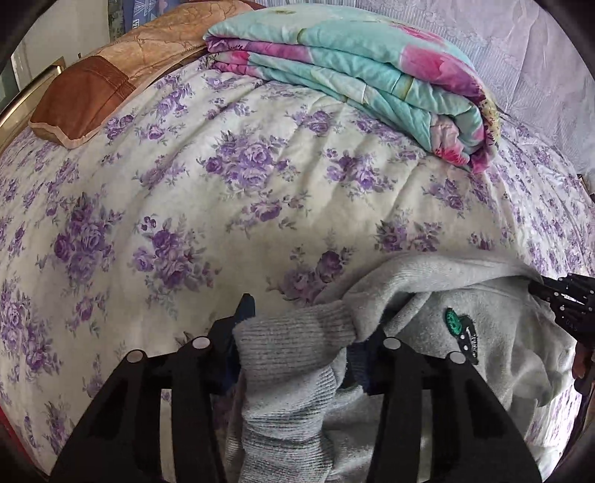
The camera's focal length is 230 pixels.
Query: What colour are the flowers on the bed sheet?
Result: Purple
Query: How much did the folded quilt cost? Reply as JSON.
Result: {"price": null, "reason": "can't tell from the photo"}
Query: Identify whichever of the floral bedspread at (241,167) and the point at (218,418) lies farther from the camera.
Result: the floral bedspread at (241,167)
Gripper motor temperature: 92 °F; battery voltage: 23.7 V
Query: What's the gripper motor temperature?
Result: 92 °F
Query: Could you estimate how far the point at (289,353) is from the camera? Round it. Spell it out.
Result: eight centimetres
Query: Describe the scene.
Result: A bed is covered with a white sheet printed with purple flowers, with a folded teal and pink floral quilt and a brown and tan pillow-like item at the far side. In the foreground, black gripper jaws are at a grey garment with ribbed edging and a butterfly decoration. Part of another black gripper is visible at the right.
